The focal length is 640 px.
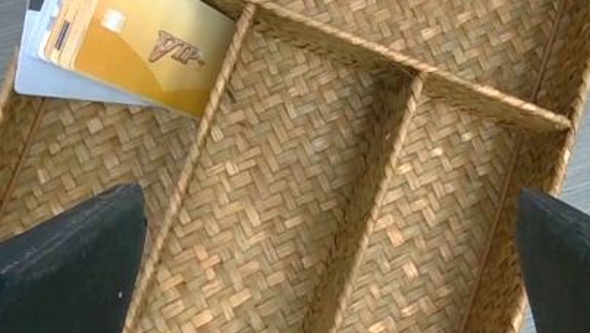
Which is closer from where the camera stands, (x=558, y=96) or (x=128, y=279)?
(x=128, y=279)

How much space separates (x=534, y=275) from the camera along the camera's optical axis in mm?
133

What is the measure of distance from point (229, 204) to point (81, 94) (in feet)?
0.311

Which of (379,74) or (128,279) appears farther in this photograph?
(379,74)

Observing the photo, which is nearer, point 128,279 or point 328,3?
point 128,279

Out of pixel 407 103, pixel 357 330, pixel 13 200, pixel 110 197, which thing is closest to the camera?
pixel 110 197

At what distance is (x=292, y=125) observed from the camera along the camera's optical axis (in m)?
0.342

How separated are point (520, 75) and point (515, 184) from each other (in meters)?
0.063

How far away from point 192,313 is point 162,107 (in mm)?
108

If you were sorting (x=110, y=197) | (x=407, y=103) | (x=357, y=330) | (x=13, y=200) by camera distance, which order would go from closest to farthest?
(x=110, y=197) → (x=407, y=103) → (x=13, y=200) → (x=357, y=330)

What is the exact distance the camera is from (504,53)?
355 mm

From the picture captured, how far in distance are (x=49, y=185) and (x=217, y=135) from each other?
8.7 cm

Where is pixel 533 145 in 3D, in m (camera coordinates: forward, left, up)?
(0.342, -0.132, 0.011)

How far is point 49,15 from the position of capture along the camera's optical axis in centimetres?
26.8

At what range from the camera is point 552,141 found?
0.315 meters

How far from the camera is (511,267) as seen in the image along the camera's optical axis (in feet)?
1.058

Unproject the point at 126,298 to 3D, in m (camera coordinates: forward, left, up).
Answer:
(0.143, 0.036, -0.028)

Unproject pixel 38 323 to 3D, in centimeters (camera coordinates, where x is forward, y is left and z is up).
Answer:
(10.1, 3.9, -2.4)

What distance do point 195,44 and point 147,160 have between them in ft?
0.217

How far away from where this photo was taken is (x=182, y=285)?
1.108ft

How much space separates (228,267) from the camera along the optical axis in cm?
34.0

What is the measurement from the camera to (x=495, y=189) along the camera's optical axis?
0.356 metres

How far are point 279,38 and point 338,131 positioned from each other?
0.059m
